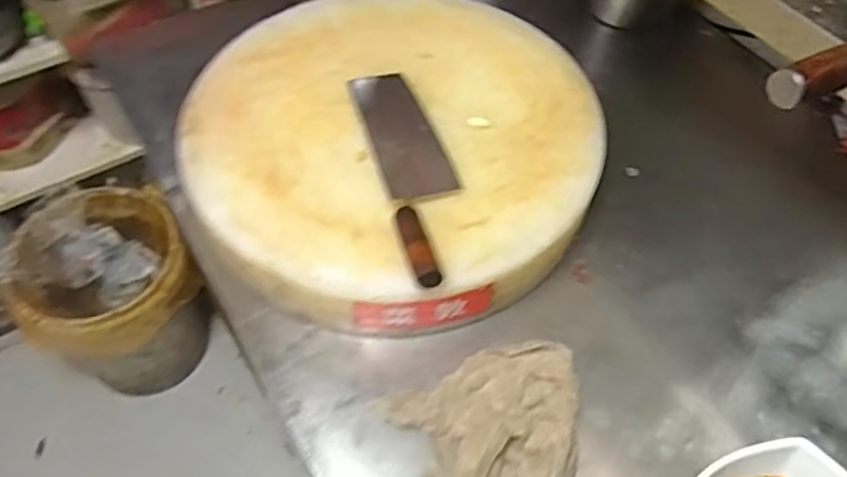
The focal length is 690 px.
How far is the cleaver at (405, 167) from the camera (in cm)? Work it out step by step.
Endpoints: (367, 77), (438, 285)
Actual span: about 23.1 cm
Apparent span = sqrt((438 - 367)^2 + (285 - 77)^2) = 220 px
Distance from the camera = focal length * actual span / apparent span = 690 * 23.1 / 220 = 72.5 cm
